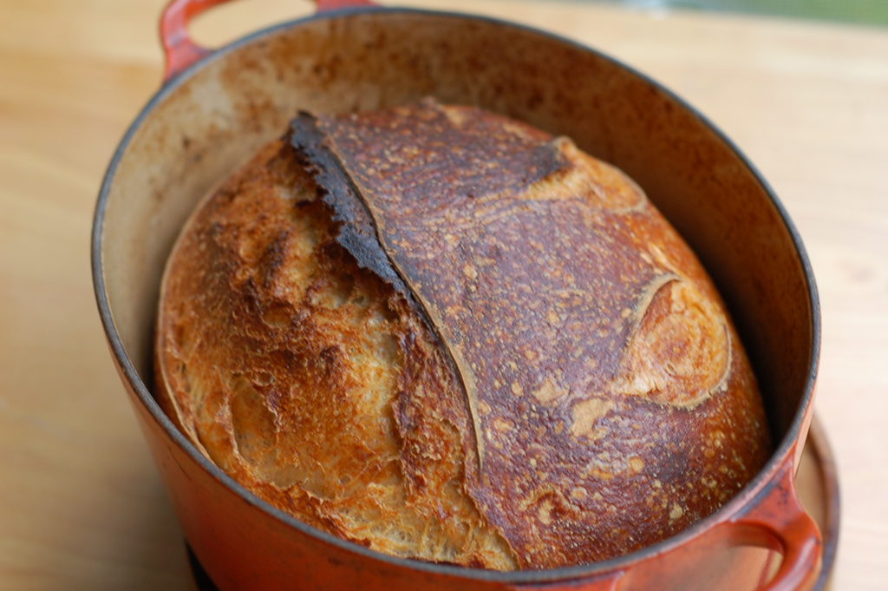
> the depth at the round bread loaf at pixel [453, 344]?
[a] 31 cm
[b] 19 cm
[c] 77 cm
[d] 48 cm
[d]
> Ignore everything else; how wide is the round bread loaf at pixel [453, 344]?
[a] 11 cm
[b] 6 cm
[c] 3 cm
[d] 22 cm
[d]
